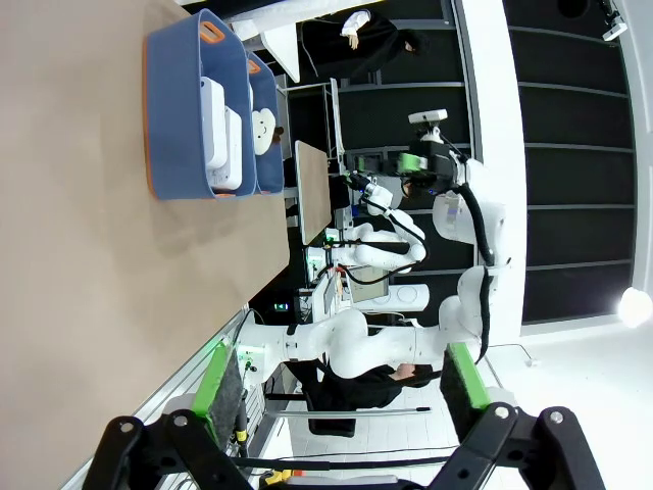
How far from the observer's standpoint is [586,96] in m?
3.596

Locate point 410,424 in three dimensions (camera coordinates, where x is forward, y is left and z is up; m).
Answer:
(3.027, -0.765, -1.562)

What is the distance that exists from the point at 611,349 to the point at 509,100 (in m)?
3.344

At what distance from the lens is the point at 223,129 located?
1.706 feet

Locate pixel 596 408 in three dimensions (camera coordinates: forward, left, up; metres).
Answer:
(2.710, -2.671, -1.560)

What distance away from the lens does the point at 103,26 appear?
12.99 inches

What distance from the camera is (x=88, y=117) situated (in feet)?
1.091

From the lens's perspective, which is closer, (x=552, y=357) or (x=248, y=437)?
(x=248, y=437)

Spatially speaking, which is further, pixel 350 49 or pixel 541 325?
pixel 541 325

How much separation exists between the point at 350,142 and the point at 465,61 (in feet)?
5.992

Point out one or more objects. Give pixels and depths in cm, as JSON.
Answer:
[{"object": "basket", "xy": [168, 113], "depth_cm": 43.1}]

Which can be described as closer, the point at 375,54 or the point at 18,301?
the point at 18,301

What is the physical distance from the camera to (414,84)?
13.858 ft

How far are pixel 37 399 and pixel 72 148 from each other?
0.251m

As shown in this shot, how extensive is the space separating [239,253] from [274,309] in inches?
81.82

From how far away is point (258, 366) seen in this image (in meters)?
1.070

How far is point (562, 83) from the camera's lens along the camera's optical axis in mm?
3627

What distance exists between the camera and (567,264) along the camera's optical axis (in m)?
4.111
